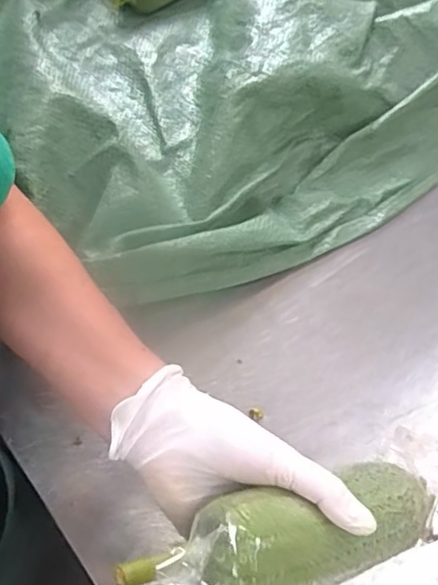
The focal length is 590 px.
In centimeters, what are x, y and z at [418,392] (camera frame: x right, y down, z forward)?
(17.0, 8.9, 53.7)

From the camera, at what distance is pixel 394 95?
625 millimetres

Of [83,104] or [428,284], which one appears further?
[428,284]

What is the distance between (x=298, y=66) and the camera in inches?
22.80

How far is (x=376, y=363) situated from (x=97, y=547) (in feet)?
0.94

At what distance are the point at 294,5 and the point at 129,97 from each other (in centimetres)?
19.0

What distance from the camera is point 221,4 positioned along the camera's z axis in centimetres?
67.3

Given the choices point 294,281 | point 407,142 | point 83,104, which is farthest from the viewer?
point 407,142

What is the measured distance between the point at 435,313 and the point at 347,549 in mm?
311

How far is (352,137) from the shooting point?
618 millimetres

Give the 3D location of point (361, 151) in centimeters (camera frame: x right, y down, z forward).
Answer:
(13.9, -14.1, 62.4)

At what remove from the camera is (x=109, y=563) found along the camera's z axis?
44.7cm

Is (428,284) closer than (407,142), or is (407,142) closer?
(428,284)

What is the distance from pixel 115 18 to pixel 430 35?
330 millimetres

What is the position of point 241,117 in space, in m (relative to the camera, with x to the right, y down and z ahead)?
(0.018, -0.164, 0.570)

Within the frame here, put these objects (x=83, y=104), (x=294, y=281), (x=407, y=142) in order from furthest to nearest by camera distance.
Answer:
(x=407, y=142)
(x=294, y=281)
(x=83, y=104)

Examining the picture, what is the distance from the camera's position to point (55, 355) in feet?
1.09

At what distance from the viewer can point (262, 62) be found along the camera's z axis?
0.58 metres

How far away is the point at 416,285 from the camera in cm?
58.1

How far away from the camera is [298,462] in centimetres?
31.2

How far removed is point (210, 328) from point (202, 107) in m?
0.23

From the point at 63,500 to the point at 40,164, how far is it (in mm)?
282

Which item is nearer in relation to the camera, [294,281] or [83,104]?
[83,104]
